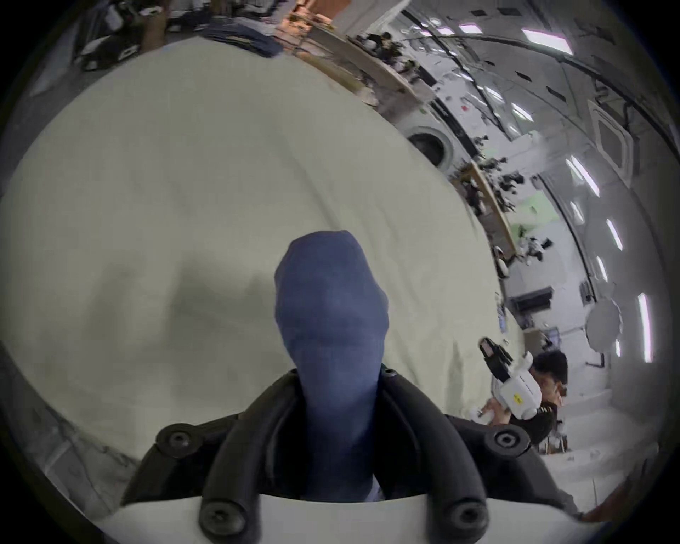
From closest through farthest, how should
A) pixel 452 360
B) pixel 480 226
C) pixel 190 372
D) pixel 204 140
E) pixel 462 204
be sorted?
1. pixel 190 372
2. pixel 204 140
3. pixel 452 360
4. pixel 462 204
5. pixel 480 226

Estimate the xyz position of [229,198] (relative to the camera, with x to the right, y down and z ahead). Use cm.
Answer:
(-13.5, -9.1, 21.2)

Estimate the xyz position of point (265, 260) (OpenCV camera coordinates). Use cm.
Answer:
(-8.7, -1.4, 22.3)

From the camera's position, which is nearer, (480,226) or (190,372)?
(190,372)

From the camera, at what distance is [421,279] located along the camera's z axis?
1.378ft

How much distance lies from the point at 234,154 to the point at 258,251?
0.153m

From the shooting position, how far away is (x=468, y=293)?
0.601 m

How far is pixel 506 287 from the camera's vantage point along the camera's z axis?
12.770 feet

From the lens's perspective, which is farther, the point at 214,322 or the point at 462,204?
the point at 462,204

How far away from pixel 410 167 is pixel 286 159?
0.528 meters

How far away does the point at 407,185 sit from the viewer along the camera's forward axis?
547 mm

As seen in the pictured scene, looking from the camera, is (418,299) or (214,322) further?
(418,299)

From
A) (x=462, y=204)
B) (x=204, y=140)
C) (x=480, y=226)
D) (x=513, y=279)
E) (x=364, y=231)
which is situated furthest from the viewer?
(x=513, y=279)

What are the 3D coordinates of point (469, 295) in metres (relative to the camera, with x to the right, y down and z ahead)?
(0.446, 0.079, 0.603)

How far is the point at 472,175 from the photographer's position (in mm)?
1266

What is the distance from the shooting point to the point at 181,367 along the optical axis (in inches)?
5.36

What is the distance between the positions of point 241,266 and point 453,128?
1.502 metres

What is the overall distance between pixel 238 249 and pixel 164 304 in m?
0.100

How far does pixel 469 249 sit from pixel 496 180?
4.406m

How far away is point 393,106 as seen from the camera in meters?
1.125

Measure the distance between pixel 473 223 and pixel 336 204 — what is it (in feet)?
3.412

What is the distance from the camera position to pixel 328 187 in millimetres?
324

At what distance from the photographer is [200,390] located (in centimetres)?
14.0
